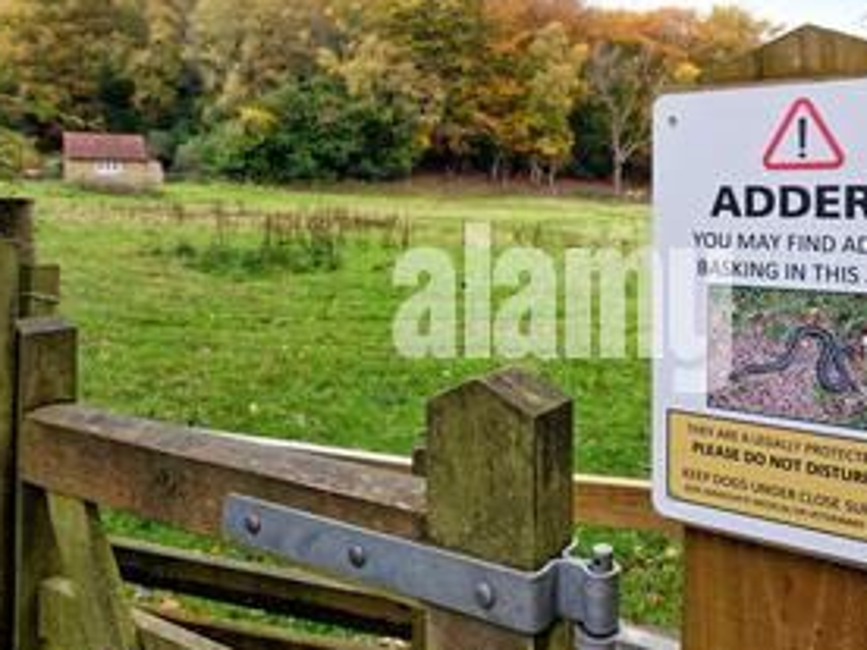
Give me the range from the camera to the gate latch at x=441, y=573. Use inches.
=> 40.9 inches
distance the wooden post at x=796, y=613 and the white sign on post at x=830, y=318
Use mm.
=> 270 millimeters
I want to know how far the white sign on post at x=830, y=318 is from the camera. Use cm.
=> 96.2 centimeters
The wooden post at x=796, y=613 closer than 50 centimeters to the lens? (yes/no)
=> no
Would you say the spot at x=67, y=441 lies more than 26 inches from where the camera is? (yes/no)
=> yes
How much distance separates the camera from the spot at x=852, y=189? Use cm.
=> 95.2 centimeters
